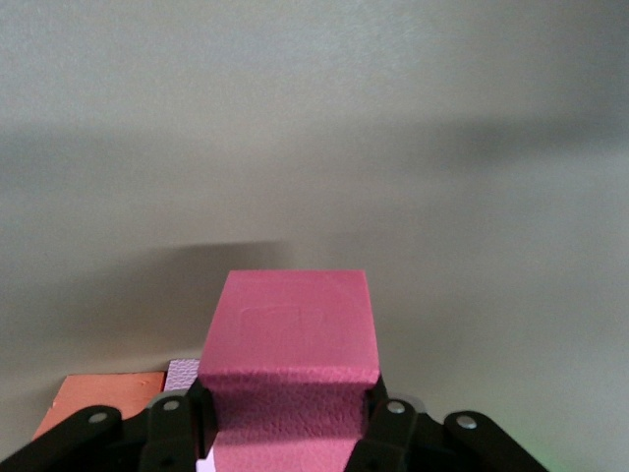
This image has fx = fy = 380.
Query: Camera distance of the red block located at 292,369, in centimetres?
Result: About 12.2 centimetres.
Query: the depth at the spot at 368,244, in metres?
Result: Approximately 0.262 metres.
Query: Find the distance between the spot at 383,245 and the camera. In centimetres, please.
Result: Its depth is about 26.5 centimetres.
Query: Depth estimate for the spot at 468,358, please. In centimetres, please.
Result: Somewhere near 32.1 centimetres.
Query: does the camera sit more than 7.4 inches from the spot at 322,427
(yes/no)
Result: no
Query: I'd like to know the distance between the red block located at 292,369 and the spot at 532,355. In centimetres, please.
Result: That's roughly 29.8 centimetres.
